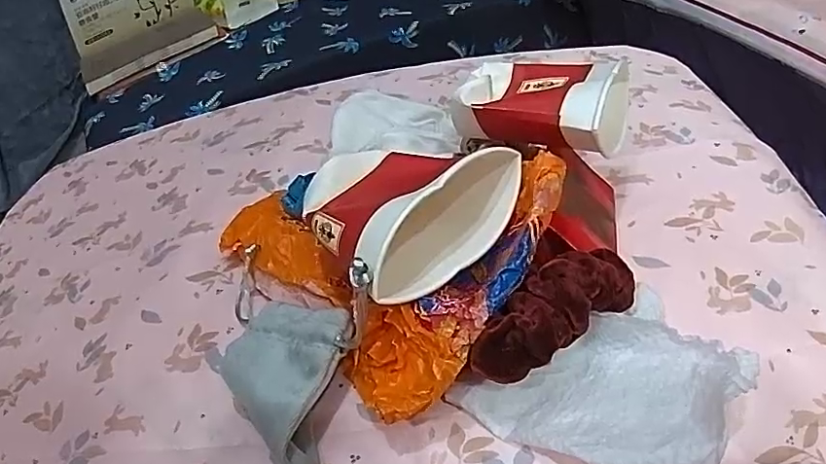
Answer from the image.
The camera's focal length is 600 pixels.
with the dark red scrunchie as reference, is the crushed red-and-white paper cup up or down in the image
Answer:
up
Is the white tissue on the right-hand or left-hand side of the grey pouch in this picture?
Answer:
right
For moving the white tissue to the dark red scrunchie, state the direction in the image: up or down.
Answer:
up
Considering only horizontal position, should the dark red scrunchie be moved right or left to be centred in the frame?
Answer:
left
